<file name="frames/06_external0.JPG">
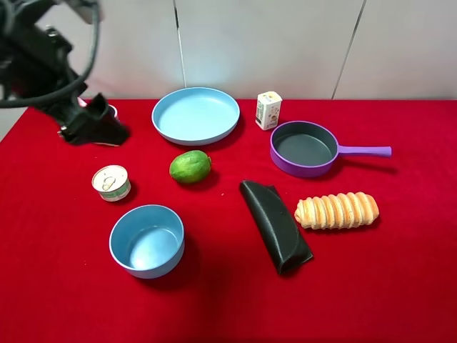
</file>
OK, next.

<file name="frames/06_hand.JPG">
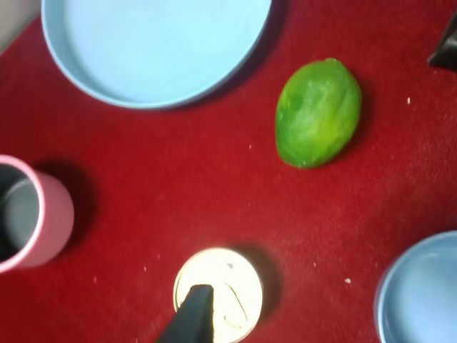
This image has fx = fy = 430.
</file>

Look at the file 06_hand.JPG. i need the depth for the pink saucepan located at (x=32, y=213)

approximately 39 cm

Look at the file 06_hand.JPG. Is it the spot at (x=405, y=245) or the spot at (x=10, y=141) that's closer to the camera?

the spot at (x=405, y=245)

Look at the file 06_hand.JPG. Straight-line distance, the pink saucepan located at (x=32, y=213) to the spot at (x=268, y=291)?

approximately 22 cm

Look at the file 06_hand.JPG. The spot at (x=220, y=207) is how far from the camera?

approximately 37 cm

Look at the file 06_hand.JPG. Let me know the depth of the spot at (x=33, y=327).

approximately 38 cm

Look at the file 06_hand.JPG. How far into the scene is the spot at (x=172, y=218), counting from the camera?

approximately 38 cm

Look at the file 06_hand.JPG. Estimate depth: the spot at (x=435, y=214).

approximately 34 cm

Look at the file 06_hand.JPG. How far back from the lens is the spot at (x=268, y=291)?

approximately 35 cm

